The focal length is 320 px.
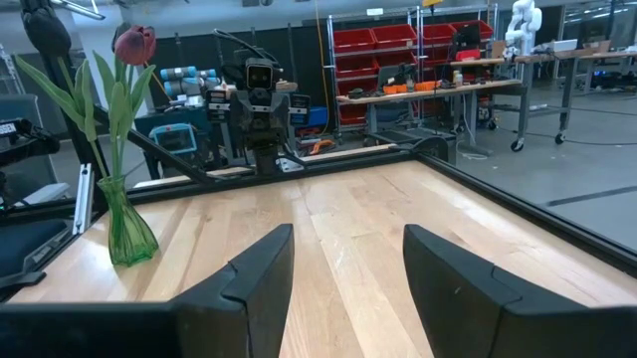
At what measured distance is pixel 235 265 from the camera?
0.073 meters

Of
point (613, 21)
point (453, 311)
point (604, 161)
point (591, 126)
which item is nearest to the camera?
point (453, 311)

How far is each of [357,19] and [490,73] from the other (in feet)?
6.239

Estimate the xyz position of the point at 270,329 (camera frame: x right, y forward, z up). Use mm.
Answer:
(-12, 76, -35)

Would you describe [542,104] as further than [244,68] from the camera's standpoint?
Yes

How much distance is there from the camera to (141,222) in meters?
0.478

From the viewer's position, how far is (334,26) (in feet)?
14.446

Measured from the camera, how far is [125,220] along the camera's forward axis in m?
0.463

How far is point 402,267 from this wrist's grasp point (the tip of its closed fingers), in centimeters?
31.8

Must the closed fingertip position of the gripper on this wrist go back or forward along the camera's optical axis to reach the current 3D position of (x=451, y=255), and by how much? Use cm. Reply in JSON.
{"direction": "back", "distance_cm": 2.9}

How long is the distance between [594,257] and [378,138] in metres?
2.146

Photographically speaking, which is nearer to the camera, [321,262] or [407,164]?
[321,262]

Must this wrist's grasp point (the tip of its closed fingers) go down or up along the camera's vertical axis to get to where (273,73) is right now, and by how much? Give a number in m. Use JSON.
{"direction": "up", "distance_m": 0.212}

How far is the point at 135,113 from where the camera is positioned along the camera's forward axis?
41.0 centimetres

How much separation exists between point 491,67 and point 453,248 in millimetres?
4183

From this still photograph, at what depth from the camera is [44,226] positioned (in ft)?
2.057

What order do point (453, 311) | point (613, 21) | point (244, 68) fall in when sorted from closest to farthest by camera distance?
point (453, 311) → point (244, 68) → point (613, 21)

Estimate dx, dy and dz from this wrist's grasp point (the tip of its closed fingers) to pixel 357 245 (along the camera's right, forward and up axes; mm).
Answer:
(44, 349, -74)

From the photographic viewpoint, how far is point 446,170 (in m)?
0.682

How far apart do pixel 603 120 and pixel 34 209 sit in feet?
17.662

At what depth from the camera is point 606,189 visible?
234.4 cm

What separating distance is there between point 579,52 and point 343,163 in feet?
12.175

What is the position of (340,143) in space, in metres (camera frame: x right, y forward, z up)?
(0.274, 4.169, 0.477)

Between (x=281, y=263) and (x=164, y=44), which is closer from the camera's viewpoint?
(x=281, y=263)

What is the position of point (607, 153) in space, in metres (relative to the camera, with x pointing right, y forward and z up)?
(2.721, 3.008, 0.255)

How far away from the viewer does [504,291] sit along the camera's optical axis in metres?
0.062

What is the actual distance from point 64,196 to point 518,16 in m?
3.858
